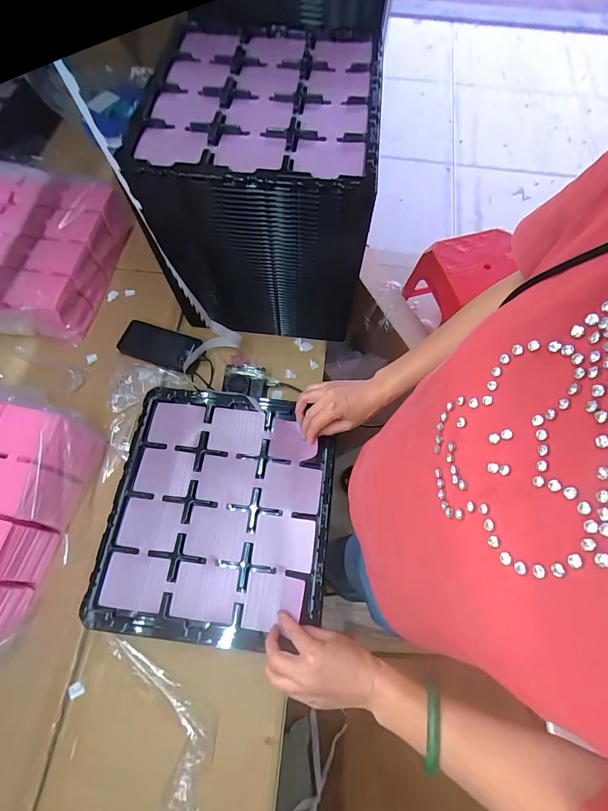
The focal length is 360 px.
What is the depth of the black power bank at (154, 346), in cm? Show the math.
Edge pixels: (122, 334), (188, 355)
True size ~ 13.7 cm
Size in the image = sqrt((188 - 122)**2 + (355 - 334)**2) = 69 px
Distance from the camera = focal length * true size / size in the image = 360 * 13.7 / 69 = 71.5 cm
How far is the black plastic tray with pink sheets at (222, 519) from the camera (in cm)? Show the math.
Edge pixels: (209, 390), (210, 647)
True size ~ 39.8 cm
Size in the image = sqrt((210 - 209)**2 + (647 - 390)**2) = 257 px
Distance from the camera = focal length * true size / size in the image = 360 * 39.8 / 257 = 55.8 cm
